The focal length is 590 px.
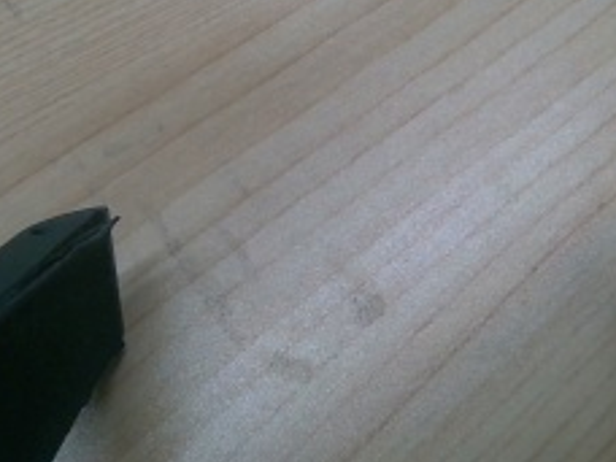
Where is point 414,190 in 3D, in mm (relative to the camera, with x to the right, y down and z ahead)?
(20, -8, 109)

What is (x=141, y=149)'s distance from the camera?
114 mm

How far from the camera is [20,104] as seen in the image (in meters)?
0.119

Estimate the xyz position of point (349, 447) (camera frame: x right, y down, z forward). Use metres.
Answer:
(0.007, 0.033, 0.093)

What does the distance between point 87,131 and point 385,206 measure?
0.199 ft

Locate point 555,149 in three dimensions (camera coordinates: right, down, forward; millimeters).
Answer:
(48, -16, 111)

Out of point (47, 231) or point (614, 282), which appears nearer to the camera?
point (47, 231)

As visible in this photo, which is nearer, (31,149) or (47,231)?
(47,231)

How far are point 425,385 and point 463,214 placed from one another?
0.031m

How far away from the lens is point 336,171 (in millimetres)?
111

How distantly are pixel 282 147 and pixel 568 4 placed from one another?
0.238ft

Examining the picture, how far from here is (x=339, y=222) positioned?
0.107 metres

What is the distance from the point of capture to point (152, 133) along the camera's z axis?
11.6 centimetres

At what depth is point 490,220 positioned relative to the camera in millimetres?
106

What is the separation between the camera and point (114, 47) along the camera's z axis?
12.4 cm

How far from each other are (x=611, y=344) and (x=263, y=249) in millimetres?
61

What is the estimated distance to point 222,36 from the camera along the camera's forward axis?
0.408 feet

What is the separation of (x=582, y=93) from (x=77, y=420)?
10.9 centimetres

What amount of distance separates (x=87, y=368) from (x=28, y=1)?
93 millimetres

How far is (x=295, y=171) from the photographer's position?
111 millimetres
